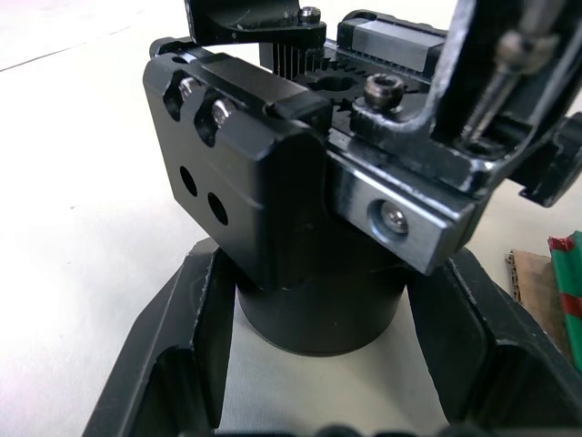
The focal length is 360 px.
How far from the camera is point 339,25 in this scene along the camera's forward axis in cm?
8.1

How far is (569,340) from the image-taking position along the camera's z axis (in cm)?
9.2

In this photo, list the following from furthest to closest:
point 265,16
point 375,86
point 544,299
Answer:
point 544,299 > point 265,16 > point 375,86

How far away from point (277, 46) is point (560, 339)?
10.8 cm

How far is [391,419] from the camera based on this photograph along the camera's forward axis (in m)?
0.083

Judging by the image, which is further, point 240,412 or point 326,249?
point 240,412

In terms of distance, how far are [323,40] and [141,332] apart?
72 millimetres

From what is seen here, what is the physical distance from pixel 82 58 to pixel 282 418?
0.234 m

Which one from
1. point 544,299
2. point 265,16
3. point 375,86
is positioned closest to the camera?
point 375,86

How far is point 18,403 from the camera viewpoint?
81 mm

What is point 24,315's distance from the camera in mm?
97

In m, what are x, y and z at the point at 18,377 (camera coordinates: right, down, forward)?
(-0.066, 0.039, 0.086)

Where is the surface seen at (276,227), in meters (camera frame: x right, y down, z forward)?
(-0.002, 0.002, 0.055)

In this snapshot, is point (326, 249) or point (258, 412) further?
point (258, 412)

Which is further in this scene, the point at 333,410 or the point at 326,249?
the point at 333,410

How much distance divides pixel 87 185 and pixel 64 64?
126 mm

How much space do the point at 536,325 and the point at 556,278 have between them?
0.190 feet

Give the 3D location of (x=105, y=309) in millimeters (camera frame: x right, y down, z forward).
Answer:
(-51, 26, 99)

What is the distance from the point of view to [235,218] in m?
0.059

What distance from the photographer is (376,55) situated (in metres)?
0.078

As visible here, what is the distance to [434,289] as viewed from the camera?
7.4 centimetres

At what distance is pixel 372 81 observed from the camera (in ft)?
0.172
